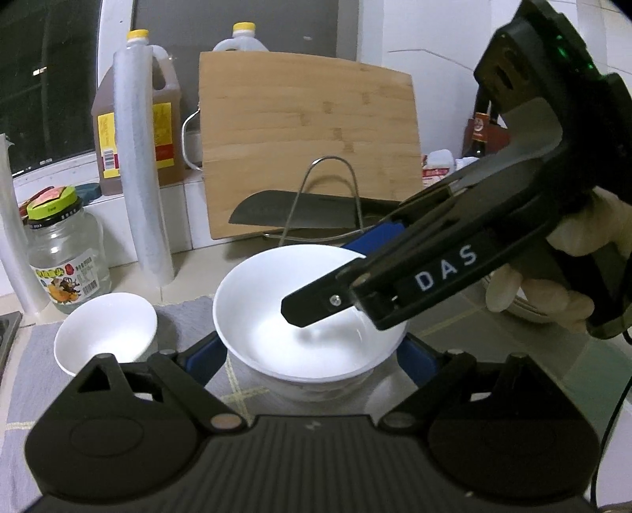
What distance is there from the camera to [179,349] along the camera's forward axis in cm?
25.7

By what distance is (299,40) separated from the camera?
1.445 ft

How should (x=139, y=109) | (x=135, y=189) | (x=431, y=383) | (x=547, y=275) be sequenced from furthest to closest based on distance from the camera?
1. (x=135, y=189)
2. (x=139, y=109)
3. (x=547, y=275)
4. (x=431, y=383)

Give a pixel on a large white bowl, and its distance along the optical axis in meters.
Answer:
(263, 335), 0.172 meters

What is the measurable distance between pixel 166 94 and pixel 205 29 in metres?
0.165

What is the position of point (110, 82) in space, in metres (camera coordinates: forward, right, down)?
(0.270, -0.277, -0.247)

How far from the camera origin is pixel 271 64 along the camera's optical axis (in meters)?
0.325

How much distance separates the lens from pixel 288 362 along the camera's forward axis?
0.164 metres

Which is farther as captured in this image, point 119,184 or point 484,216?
point 119,184

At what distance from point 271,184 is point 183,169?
0.138m

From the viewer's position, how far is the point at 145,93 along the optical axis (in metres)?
0.238

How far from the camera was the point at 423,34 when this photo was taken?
0.422 m

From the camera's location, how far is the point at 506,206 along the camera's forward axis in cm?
7.1

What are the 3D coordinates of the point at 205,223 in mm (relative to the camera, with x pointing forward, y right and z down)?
(424, -164, -60)

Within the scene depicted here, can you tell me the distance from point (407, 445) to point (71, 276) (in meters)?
0.362

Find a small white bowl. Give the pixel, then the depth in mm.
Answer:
(106,331), 239 mm

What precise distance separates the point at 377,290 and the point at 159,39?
0.514 metres

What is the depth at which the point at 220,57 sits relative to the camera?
0.296 m

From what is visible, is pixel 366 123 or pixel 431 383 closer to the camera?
pixel 431 383
